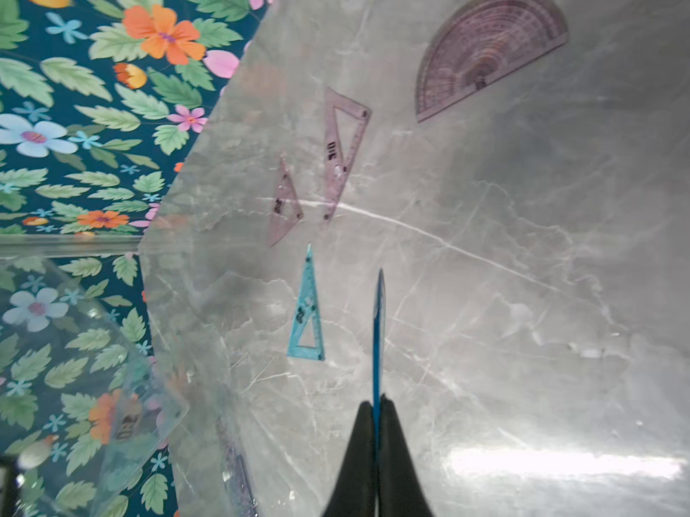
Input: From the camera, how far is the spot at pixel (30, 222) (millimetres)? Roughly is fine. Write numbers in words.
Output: six hundred sixty millimetres
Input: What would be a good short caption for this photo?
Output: Drawing tools scattered on a grey marbled surface
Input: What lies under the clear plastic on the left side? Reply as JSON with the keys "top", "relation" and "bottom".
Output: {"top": "clear plastic", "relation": "on", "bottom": "floral cloth"}
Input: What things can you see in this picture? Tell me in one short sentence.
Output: I can see a pink protractor, pink and blue set squares, a clear plastic sheet, a floral cloth and a dark gripper holding something thin and blue.
